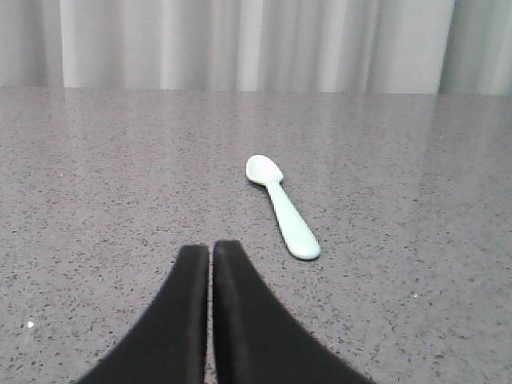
In which direction and by how much should the end effector translate sideways to align with the spoon? A rough figure will do.
About 69 mm right.

In the approach direction, what's the distance between the fingertips and the spoon? A rough figure will do.
Around 202 mm to go.

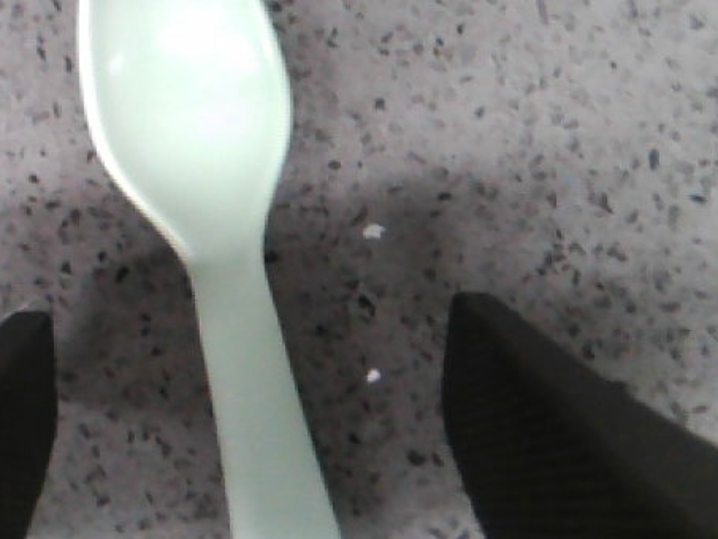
In which direction and by how much should the end effector translate sideways to align with the spoon? A rough figure will do.
About 10 mm left.

In the approach direction, what's the distance between the fingertips and the spoon? A rough figure will do.
Around 23 mm to go.

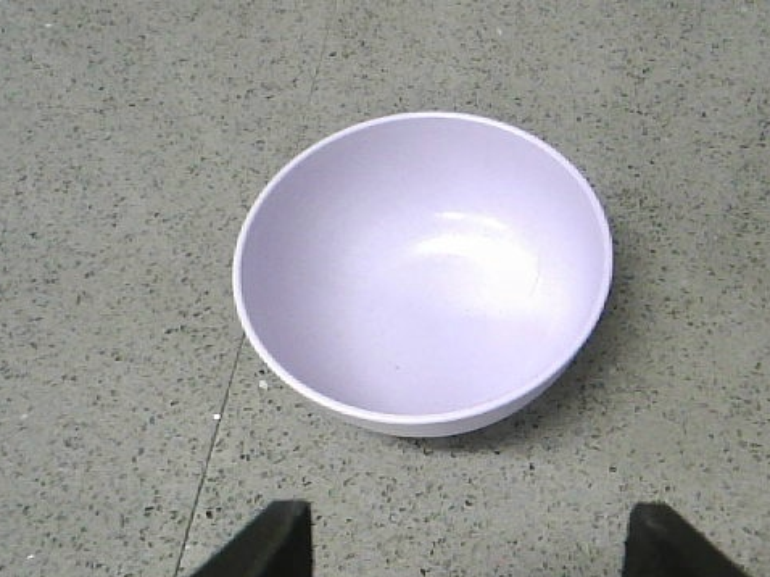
In which direction and by how much should the end effector translate sideways to align with the bowl? A rough figure will do.
About 18 mm left.

In the approach direction, what's the distance between the fingertips and the bowl? A rough figure will do.
Around 230 mm to go.

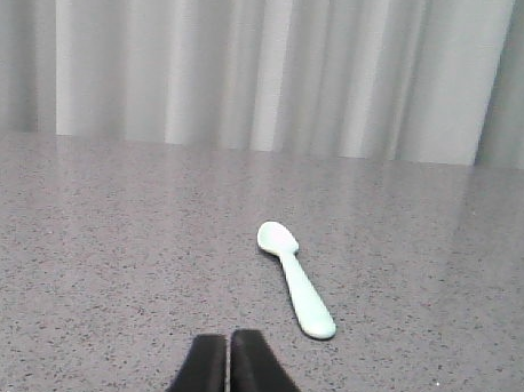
In which direction and by how much should the end effector translate sideways to align with the spoon? A rough figure will do.
About 48 mm right.

In the approach direction, what's the distance between the fingertips and the spoon? A rough figure will do.
Around 320 mm to go.

